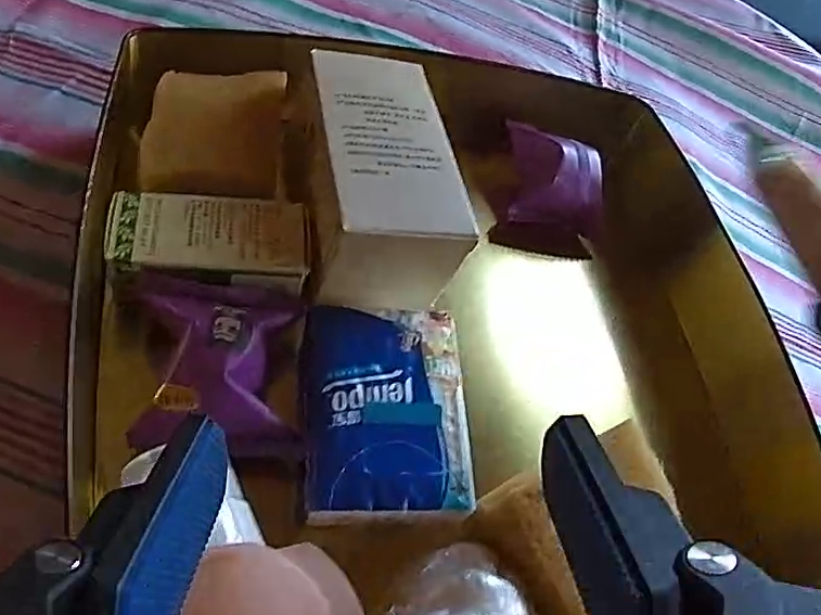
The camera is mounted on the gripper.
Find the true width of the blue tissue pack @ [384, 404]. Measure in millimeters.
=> 53 mm.
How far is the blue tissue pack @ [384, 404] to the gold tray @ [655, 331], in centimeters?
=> 17.1 cm.
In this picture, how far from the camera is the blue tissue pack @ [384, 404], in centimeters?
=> 20.9 cm.
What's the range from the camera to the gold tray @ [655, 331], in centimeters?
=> 31.3 cm.
